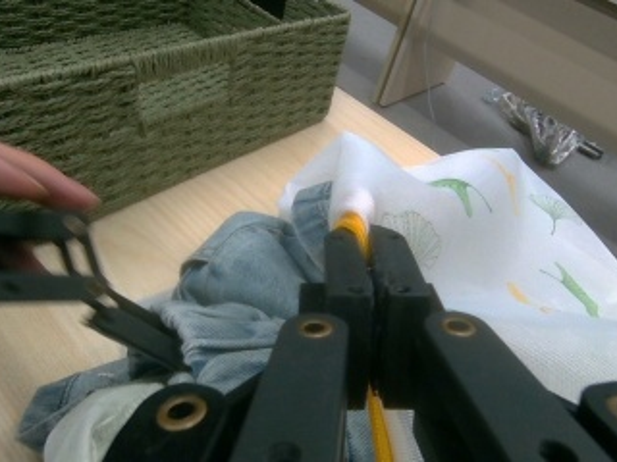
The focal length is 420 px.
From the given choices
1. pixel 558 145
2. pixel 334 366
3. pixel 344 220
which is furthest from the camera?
pixel 558 145

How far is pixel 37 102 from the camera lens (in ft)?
0.80

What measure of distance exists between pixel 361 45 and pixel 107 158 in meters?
2.24

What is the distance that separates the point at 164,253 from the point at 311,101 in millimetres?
229

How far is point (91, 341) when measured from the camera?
0.26 metres

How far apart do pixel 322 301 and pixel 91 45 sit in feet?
1.72

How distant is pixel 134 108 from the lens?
293 mm

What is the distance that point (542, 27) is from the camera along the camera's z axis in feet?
4.34

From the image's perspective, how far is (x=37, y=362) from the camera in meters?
0.25

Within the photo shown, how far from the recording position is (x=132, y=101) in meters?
0.29

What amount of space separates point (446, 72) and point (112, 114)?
2129mm

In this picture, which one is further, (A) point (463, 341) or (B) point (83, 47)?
(B) point (83, 47)

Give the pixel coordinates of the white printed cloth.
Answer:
[529, 239]

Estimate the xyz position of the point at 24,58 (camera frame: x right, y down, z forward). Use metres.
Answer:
(-0.293, -0.178, 0.439)

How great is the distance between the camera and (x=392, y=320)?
3.04 inches

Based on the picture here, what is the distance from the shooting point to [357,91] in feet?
6.34

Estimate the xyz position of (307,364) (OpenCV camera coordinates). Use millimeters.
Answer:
(0, 19, 61)

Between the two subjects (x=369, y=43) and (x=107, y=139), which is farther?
(x=369, y=43)
